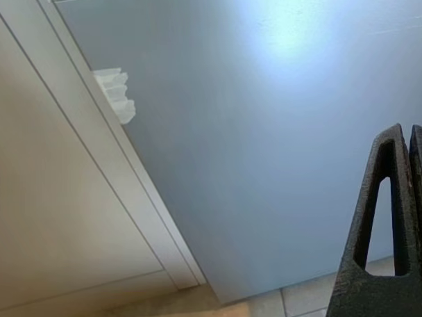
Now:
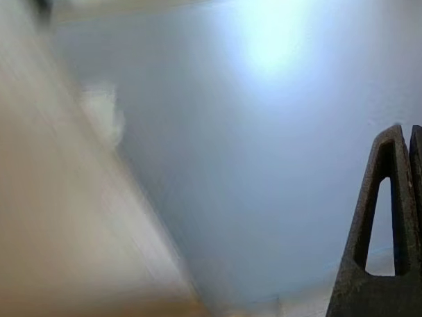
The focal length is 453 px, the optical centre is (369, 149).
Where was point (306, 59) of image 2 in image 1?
[321, 45]
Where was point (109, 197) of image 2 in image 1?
[118, 181]
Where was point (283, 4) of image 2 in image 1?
out of view
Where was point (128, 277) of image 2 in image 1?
[135, 262]
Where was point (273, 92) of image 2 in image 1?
[287, 79]
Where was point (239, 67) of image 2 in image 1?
[253, 51]
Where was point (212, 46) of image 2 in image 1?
[225, 29]
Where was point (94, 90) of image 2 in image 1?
[104, 70]
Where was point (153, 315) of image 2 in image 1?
[160, 301]
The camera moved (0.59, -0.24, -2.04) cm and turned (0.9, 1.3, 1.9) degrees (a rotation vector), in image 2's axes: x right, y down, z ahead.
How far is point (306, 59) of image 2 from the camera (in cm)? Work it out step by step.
Same point in image 1: (321, 45)
Lens distortion: small
Without the rotation = (321, 45) rotated by (-0.9, -1.3, -1.9) degrees = (307, 54)
Parallax in y = 54 - 59 = -5 px, too small to triangulate
Depth ≈ 69.3 cm
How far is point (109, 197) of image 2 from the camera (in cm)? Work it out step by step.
Same point in image 1: (118, 181)
Lens distortion: small
Without the rotation = (118, 181) rotated by (-0.9, -1.3, -1.9) degrees = (105, 197)
Parallax in x = 105 - 109 = -4 px, too small to triangulate
Depth ≈ 83.8 cm
